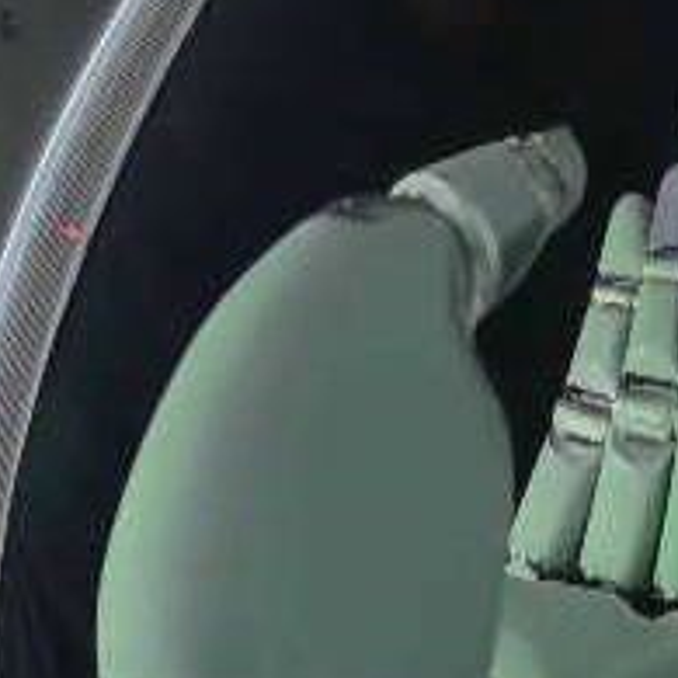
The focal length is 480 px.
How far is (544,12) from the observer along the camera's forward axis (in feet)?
2.442

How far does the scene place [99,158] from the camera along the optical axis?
4.677 feet

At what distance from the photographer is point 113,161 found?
144.5cm

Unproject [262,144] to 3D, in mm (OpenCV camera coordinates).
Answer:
(-189, -355, 1069)

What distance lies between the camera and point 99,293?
4.247 ft

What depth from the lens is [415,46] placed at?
2.955 feet

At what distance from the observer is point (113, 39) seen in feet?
4.822

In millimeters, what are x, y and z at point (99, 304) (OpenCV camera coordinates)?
(-683, -68, 1279)

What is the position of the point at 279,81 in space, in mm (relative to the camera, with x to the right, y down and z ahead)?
(-167, -504, 1118)

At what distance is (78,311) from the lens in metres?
1.336

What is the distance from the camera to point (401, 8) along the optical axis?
0.964 metres

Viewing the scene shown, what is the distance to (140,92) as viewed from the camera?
1499 millimetres
